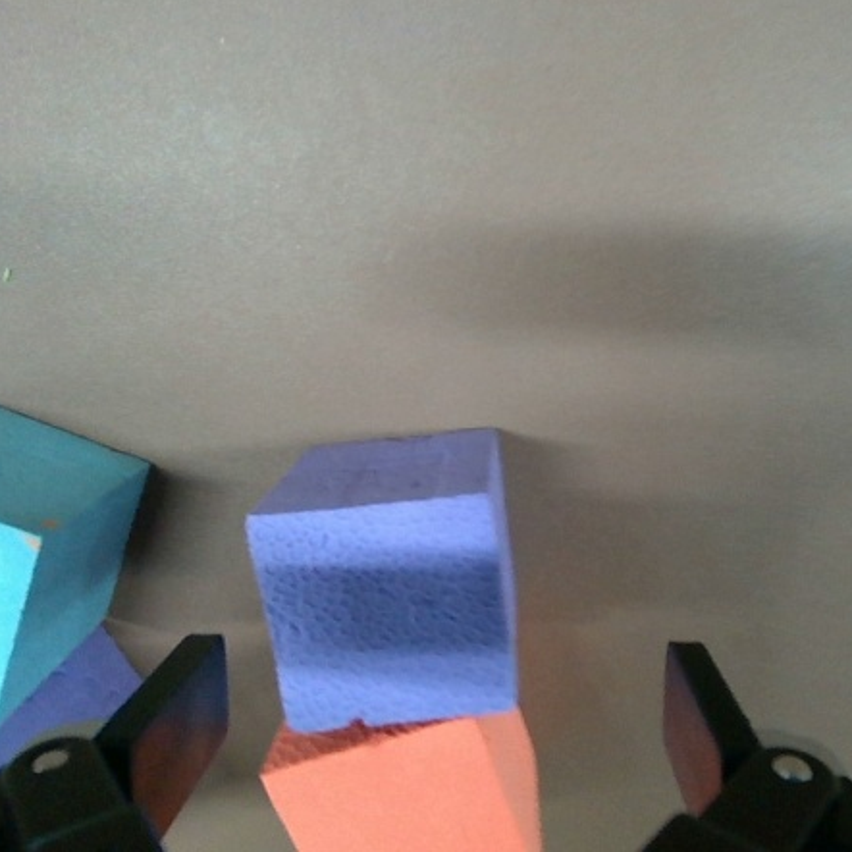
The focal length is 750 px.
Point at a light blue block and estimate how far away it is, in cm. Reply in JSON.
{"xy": [0, 513], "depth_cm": 18.2}
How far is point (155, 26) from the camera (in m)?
0.205
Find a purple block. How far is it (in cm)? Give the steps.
Pixel: (378, 544)
Endpoints: (263, 595), (509, 568)
Apparent span = √((509 − 263)² + (595 − 568)²) = 247 px
Physical span ≈ 6.0 cm
Depth = focal length × physical span / apparent span = 750 × 6.0 / 247 = 18.2 cm
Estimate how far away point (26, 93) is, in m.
0.209
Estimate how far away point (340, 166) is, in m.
0.214
